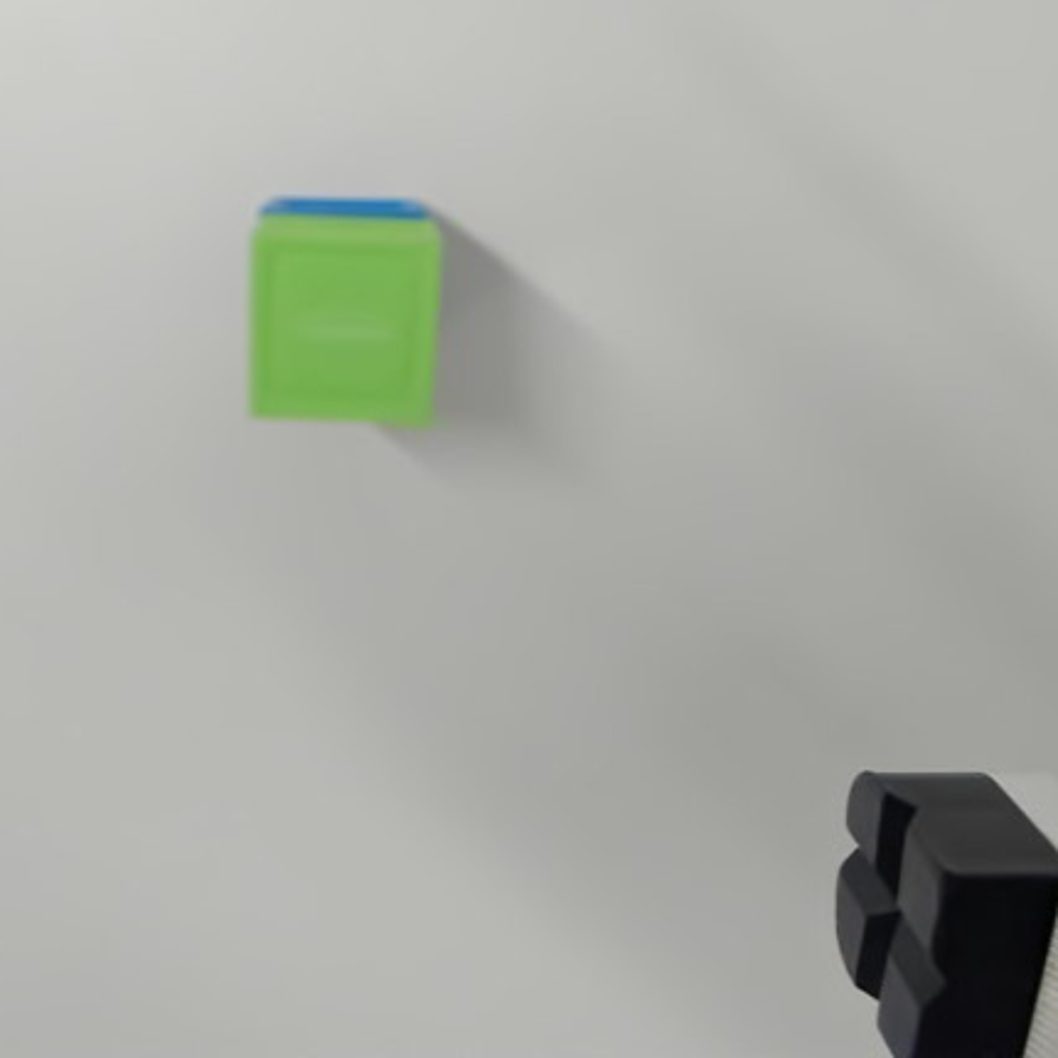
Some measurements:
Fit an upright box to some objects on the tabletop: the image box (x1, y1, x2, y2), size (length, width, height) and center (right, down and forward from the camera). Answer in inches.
1. green and blue cube: [251, 197, 443, 426]; [2.3, 2.1, 4.1]; [-2.3, -3.0, 15.7] in

